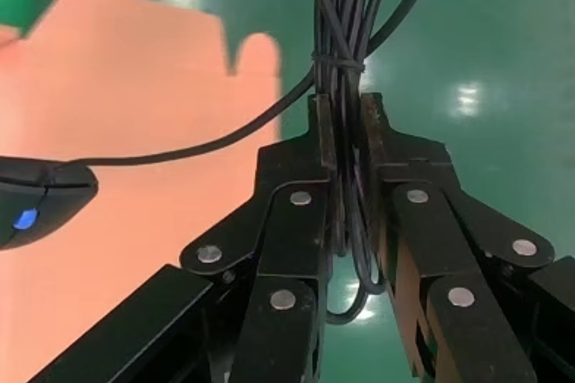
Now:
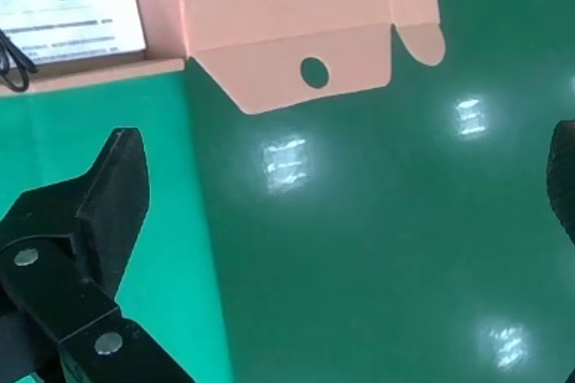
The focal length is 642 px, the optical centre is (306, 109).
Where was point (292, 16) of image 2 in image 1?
hidden
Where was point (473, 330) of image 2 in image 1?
out of view
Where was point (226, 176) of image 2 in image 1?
out of view
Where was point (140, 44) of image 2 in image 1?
out of view
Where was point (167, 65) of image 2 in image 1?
out of view
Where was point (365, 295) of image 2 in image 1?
out of view
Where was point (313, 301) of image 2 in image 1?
out of view
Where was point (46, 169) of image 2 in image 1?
out of view
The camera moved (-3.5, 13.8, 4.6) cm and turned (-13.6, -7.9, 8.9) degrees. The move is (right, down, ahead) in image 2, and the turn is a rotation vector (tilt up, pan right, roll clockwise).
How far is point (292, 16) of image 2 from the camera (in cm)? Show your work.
Match in image 1: hidden, so can't triangulate
Estimated depth ≈ 44.6 cm
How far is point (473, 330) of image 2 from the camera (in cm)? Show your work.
Match in image 1: out of view, so can't triangulate
Estimated depth ≈ 66.4 cm
